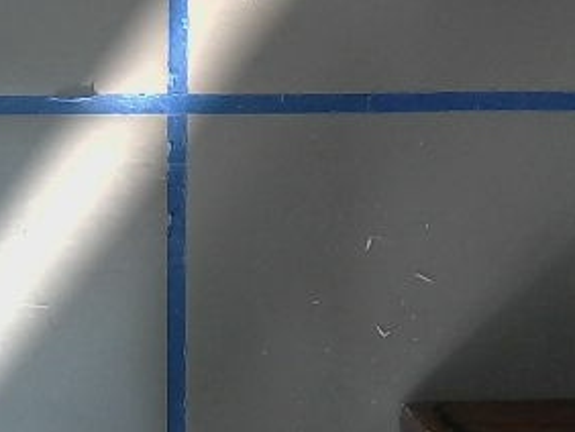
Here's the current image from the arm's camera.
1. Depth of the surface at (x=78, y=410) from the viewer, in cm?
49.1 cm.
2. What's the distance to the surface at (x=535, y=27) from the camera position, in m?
0.501 m.
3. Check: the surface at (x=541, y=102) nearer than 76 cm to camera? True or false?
True.
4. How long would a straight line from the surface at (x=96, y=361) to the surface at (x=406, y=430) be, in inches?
6.5 in.
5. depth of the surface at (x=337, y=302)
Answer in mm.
505 mm.
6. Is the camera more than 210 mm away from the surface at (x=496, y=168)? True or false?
True.
